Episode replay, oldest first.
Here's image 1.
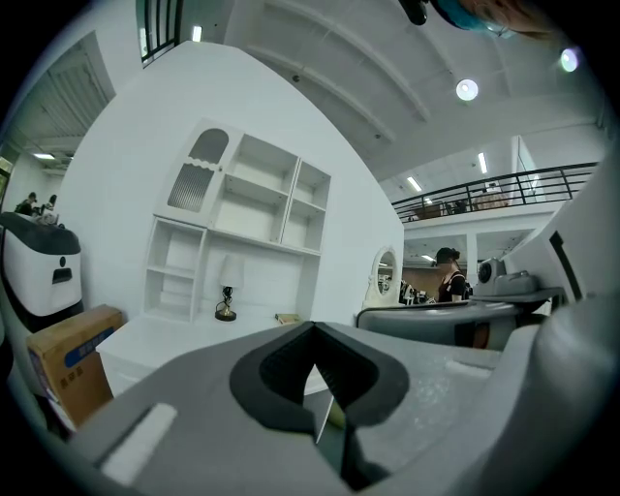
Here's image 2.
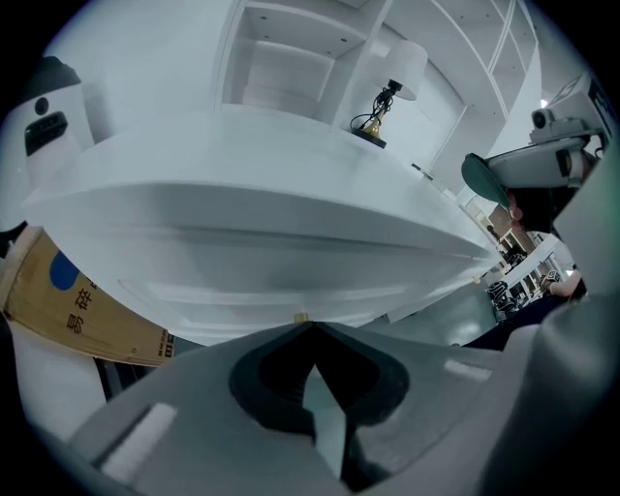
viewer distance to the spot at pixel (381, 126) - 0.46 metres
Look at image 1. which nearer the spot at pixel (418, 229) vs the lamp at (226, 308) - The lamp at (226, 308)
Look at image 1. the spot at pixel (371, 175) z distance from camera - 1.72 metres
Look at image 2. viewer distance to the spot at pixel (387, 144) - 0.52 metres
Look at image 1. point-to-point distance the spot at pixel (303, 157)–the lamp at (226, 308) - 1.33 metres
